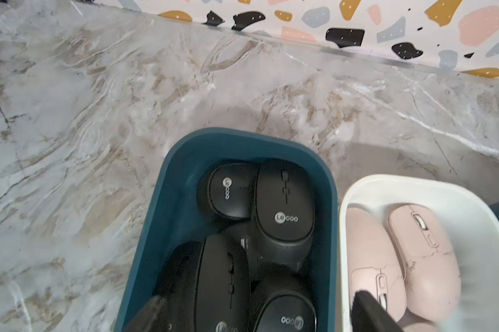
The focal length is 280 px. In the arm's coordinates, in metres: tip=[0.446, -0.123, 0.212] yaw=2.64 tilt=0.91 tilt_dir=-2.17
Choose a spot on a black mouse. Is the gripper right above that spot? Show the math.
Black mouse: at (282, 316)
Spot straight below the gripper: (234, 299)
Error right in the picture ≈ 0.039 m
Error up in the picture ≈ -0.011 m
Picture right, in the arm's axes = (cos(yaw), sin(yaw)) = (cos(2.64), sin(2.64)) = (-0.877, 0.481)
Picture up, in the arm's axes = (-sin(yaw), cos(yaw)) = (-0.481, -0.877)
Move = error right * picture right + error up * picture up = 0.039 * (-0.877, 0.481) + (-0.011) * (-0.481, -0.877) = (-0.029, 0.028) m
Target = tip + move = (0.446, -0.123) + (-0.029, 0.028) = (0.417, -0.095) m
Distance to move = sqrt((-0.029)^2 + 0.028^2) = 0.040 m
Lined up (within 0.02 m)? 0.040 >= 0.02, so no
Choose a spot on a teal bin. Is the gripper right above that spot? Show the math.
Teal bin: at (176, 224)
Spot straight below the gripper: (234, 299)
Error right in the picture ≈ -0.060 m
Error up in the picture ≈ 0.065 m
Picture right, in the arm's axes = (cos(yaw), sin(yaw)) = (cos(2.64), sin(2.64)) = (-0.877, 0.481)
Picture up, in the arm's axes = (-sin(yaw), cos(yaw)) = (-0.481, -0.877)
Move = error right * picture right + error up * picture up = -0.060 * (-0.877, 0.481) + 0.065 * (-0.481, -0.877) = (0.021, -0.086) m
Target = tip + move = (0.446, -0.123) + (0.021, -0.086) = (0.467, -0.209) m
Distance to move = sqrt(0.021^2 + (-0.086)^2) = 0.089 m
Lined up (within 0.02 m)? 0.089 >= 0.02, so no
